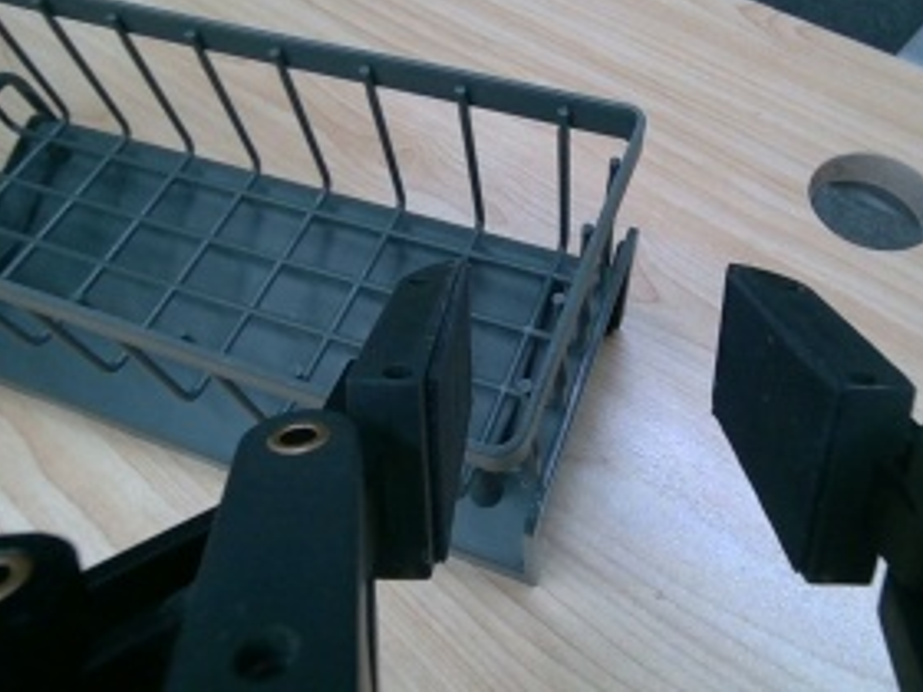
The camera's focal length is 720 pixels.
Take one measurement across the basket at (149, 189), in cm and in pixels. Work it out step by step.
True size ≈ 13.1 cm
Edges: (168, 443), (259, 31)
Apparent size = √((259 − 168)² + (443 − 31)²) = 422 px
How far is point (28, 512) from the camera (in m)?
0.229
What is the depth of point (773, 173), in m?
0.292
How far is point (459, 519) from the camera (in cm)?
20.7
